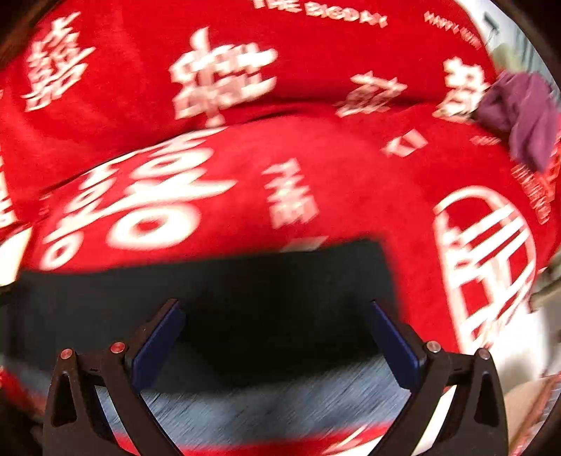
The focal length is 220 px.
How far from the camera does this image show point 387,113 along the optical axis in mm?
386

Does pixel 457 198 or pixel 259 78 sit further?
pixel 259 78

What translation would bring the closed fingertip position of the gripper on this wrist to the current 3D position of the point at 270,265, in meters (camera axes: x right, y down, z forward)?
(-0.005, -0.017, 0.031)

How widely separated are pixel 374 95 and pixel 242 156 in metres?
0.339

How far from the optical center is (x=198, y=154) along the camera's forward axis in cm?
32.4

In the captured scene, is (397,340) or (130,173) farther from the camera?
(130,173)

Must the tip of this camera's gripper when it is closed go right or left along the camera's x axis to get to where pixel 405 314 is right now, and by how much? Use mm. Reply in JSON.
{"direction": "right", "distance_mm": 118}

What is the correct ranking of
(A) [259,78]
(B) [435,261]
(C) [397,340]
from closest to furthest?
(C) [397,340] → (B) [435,261] → (A) [259,78]

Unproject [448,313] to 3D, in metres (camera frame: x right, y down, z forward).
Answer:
(0.181, 0.078, 0.162)

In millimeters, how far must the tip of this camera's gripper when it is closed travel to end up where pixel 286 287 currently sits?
24

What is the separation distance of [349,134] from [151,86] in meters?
0.377

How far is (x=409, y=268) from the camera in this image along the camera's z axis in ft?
0.613

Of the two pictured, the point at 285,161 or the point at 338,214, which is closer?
the point at 338,214

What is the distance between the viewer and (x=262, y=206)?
0.235 meters

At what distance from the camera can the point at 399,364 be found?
0.070m

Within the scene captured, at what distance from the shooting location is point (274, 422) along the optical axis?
0.129 meters

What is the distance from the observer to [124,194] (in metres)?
0.288

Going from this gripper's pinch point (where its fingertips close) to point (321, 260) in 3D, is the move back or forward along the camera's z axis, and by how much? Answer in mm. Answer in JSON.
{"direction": "forward", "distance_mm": 31}

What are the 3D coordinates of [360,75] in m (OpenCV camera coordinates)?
(0.176, -0.338, 0.326)

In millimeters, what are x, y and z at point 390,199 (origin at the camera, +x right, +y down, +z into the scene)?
(144, -50, 242)

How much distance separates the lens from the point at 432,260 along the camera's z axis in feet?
0.631

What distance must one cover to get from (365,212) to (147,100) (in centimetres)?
40.9

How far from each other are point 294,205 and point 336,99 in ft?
1.010

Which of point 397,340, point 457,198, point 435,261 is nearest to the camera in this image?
point 397,340

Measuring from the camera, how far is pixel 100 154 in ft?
1.053

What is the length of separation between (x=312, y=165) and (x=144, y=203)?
239 mm
